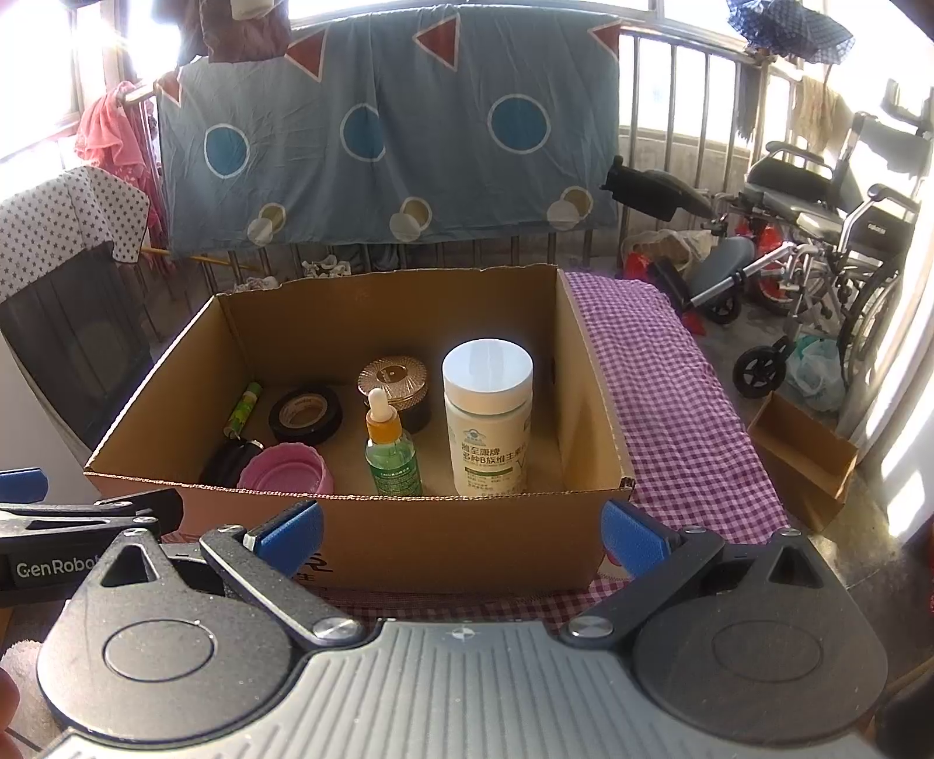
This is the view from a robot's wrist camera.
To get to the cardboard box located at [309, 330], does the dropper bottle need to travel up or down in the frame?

Up.

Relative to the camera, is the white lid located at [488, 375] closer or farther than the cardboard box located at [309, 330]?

Closer.

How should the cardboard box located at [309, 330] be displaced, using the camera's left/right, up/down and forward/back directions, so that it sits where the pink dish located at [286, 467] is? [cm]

Left: 0.1 cm / down: 10.9 cm / back: 4.8 cm.

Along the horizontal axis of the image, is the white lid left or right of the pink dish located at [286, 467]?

Right.

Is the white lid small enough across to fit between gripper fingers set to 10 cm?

Yep.

